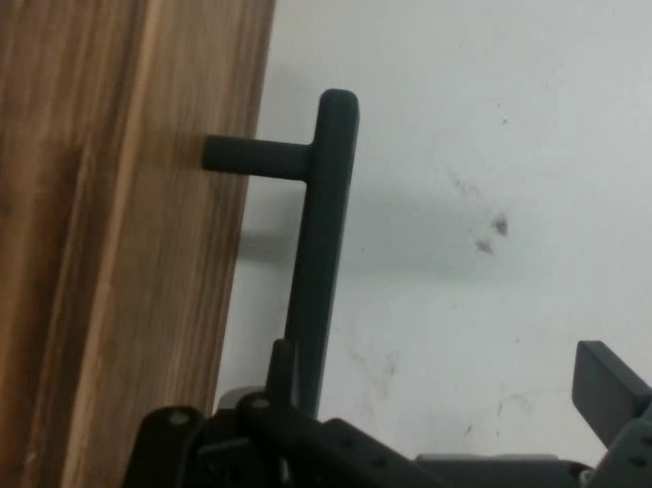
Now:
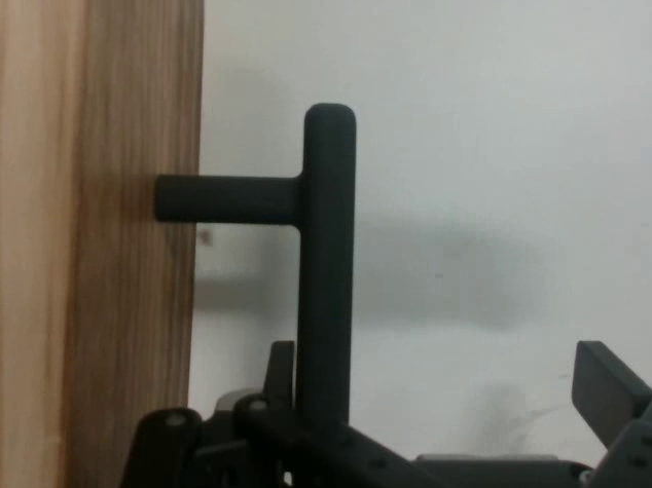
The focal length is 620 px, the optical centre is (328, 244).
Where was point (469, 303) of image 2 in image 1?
out of view
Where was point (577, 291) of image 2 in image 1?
out of view
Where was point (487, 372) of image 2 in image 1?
out of view
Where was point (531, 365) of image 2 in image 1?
out of view
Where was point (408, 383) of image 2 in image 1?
out of view
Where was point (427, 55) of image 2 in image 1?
out of view
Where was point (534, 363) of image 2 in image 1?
out of view
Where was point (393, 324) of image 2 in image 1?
out of view
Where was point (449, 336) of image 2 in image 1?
out of view
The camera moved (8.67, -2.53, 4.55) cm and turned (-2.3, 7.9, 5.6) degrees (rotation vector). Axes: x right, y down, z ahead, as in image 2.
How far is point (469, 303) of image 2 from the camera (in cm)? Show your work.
Same point in image 1: out of view, so can't triangulate
Depth by eye ≈ 24.7 cm
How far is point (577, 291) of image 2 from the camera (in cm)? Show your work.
Same point in image 1: out of view, so can't triangulate
Depth by eye ≈ 24.8 cm
